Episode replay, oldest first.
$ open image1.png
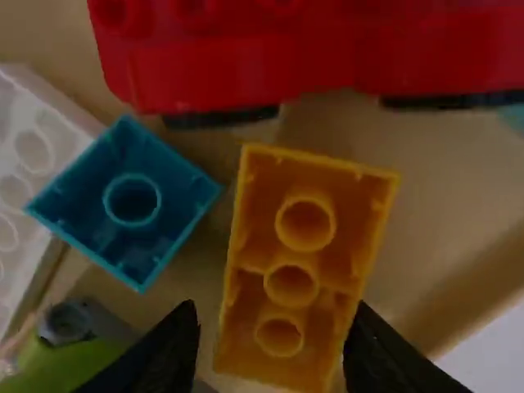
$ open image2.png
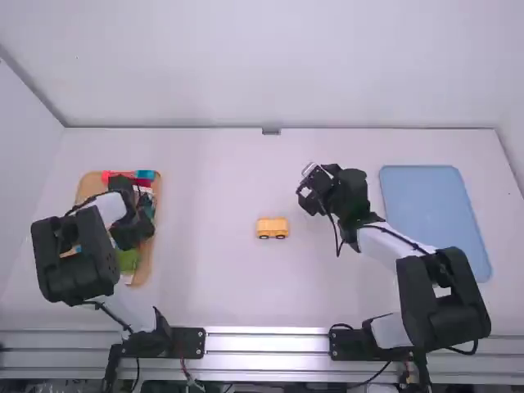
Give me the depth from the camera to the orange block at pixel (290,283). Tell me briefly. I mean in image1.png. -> 0.078 metres.
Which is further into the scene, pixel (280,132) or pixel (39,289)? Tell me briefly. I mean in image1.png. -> Pixel (39,289), I'd say.
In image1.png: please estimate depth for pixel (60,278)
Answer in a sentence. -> I'd estimate 0.118 metres.
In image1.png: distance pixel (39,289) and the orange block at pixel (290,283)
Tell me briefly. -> Approximately 0.095 metres.
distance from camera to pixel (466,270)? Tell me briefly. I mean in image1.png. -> Somewhere near 0.090 metres.
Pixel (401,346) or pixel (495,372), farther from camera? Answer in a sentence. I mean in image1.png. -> That would be pixel (495,372).
